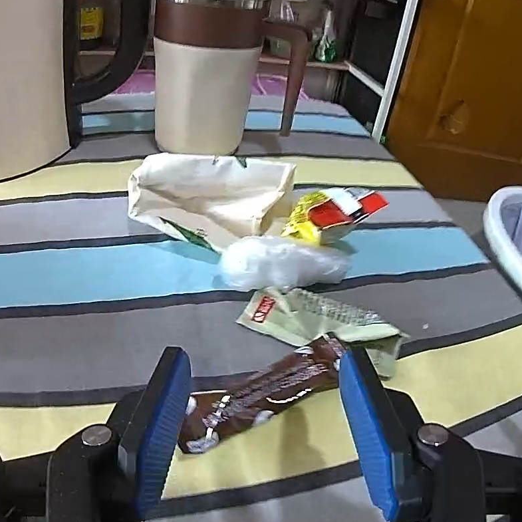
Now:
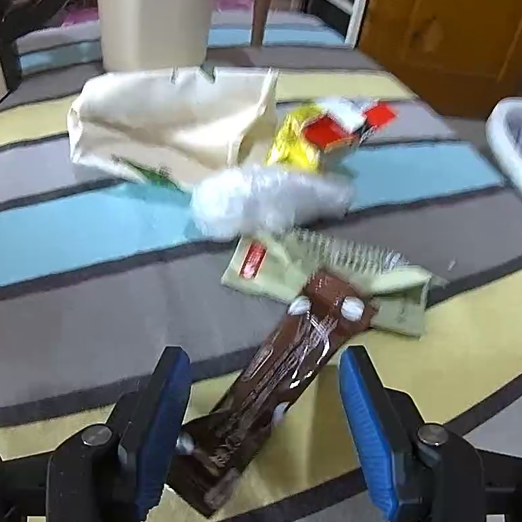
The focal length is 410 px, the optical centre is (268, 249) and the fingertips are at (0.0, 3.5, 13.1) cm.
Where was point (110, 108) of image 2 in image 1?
[163, 180]
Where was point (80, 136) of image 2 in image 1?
[137, 199]
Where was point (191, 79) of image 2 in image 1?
[228, 164]
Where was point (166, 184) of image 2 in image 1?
[202, 244]
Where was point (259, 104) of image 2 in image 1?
[279, 189]
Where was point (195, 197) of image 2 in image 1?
[223, 257]
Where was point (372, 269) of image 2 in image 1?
[354, 323]
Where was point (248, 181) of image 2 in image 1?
[264, 248]
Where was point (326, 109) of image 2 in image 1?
[331, 196]
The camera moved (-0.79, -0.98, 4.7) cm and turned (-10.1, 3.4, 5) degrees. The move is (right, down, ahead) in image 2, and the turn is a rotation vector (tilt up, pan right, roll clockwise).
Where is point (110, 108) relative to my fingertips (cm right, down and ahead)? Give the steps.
Match in image 1: (163, 180)
Lens distortion: too large to triangulate
Estimated depth ≈ 15.8 cm
Right of the camera ≈ -6.7 cm
Down from the camera ≈ -6.0 cm
From the fingertips = (right, down, depth) − fingertips = (-6.7, -6.0, 15.8) − (0.0, 3.5, 13.1) = (-6.7, -9.5, 2.7) cm
Between the fingers? no
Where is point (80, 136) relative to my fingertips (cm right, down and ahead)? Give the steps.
Match in image 1: (137, 199)
Lens distortion: too large to triangulate
Estimated depth ≈ 15.7 cm
Right of the camera ≈ -8.0 cm
Down from the camera ≈ -4.8 cm
From the fingertips = (right, down, depth) − fingertips = (-8.0, -4.8, 15.7) − (0.0, 3.5, 13.1) = (-8.0, -8.3, 2.6) cm
Between the fingers? no
